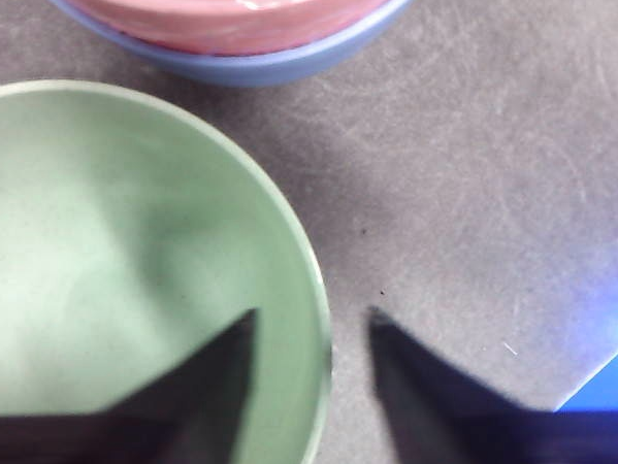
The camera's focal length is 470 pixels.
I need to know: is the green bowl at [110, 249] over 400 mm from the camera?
no
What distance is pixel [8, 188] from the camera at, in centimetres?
~16.8 cm
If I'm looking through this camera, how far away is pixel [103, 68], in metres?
~0.216 m
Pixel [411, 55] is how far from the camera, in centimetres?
~21.3 cm
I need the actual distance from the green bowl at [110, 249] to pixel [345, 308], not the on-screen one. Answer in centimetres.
~10.3 cm
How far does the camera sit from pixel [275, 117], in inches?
~8.3 in
